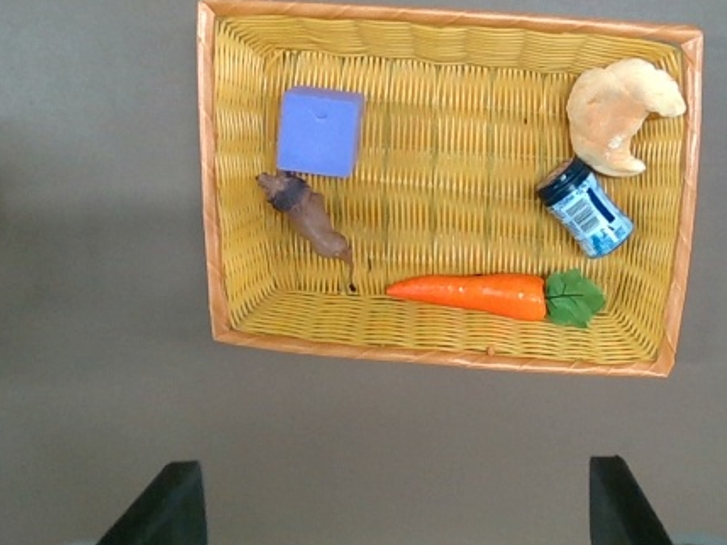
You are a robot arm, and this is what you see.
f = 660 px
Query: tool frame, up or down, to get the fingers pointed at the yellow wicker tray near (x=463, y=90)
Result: Up.
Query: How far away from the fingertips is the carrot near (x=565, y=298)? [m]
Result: Approx. 0.421 m.
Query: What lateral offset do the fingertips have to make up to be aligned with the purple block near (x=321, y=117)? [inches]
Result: Left by 3.2 in.
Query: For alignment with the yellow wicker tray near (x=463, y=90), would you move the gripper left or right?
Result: Right.
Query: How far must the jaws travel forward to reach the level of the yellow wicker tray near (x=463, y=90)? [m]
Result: Approx. 0.418 m.
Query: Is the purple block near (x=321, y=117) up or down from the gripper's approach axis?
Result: Up.
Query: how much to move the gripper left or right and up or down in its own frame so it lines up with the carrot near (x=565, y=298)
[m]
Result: Right by 0.120 m and down by 0.047 m.
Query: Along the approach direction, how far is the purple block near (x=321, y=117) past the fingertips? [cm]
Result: Approx. 36.9 cm.
